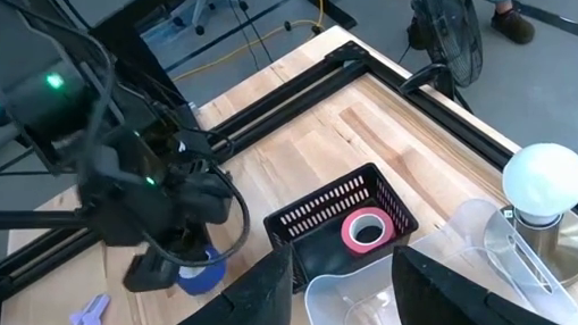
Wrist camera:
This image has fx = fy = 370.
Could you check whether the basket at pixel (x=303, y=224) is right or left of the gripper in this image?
left

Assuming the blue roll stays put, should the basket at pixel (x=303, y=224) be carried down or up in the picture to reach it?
down

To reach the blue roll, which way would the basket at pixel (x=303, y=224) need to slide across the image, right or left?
left

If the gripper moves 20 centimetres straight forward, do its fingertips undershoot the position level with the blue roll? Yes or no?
Yes

